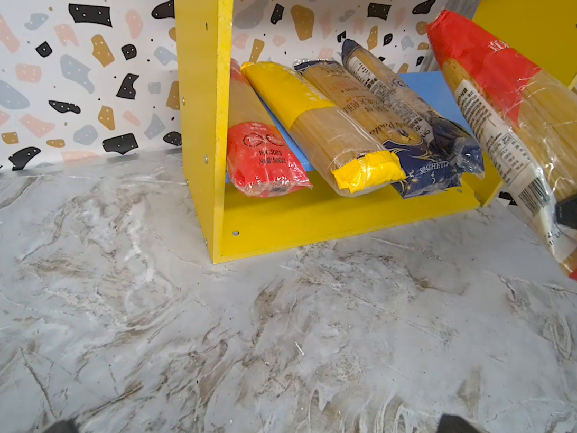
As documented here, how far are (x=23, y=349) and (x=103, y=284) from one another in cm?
10.5

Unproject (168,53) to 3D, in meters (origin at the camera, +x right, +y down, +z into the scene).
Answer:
(-0.195, -0.241, 0.573)

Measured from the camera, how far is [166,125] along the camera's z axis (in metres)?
0.65

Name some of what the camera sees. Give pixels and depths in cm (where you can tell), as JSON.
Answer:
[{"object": "dark blue packs", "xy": [427, 157], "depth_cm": 41.3}, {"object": "shelf", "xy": [199, 125]}]

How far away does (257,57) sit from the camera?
0.65 meters

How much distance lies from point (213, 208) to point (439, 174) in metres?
0.26

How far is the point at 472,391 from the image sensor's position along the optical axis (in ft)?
1.38

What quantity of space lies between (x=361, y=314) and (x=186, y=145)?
0.34 meters

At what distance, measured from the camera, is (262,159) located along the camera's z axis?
34.7 centimetres

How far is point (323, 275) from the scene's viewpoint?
1.646 ft

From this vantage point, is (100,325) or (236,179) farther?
(100,325)

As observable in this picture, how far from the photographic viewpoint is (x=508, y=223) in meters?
0.66

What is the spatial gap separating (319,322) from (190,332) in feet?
0.53

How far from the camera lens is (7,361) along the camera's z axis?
1.125 feet

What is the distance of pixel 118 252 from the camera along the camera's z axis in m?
0.46

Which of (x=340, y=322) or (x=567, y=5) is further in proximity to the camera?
(x=567, y=5)

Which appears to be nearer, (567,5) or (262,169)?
(262,169)

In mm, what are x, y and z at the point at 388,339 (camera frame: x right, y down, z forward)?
(124, 146, 449)
